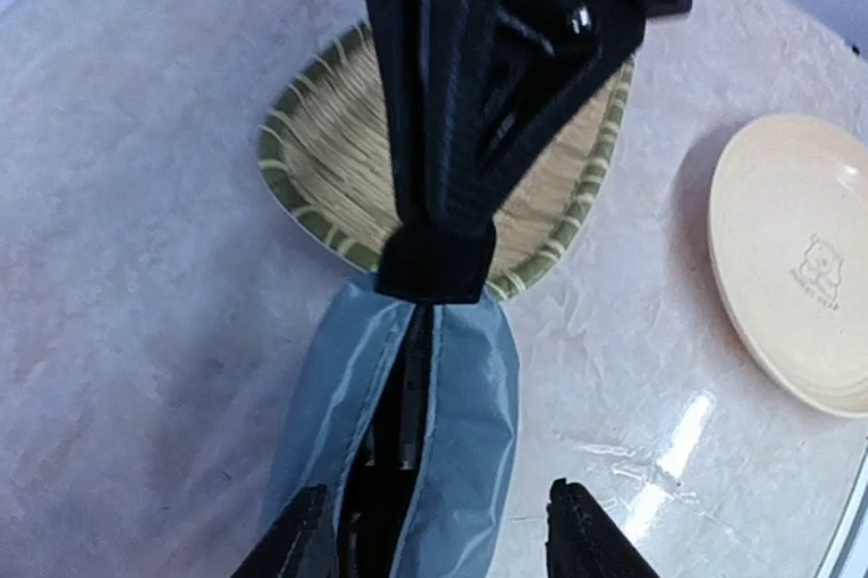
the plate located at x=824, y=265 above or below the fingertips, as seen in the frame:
above
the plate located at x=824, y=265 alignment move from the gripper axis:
24.9 cm to the right, 6.2 cm down
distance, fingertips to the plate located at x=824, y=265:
32.2 cm
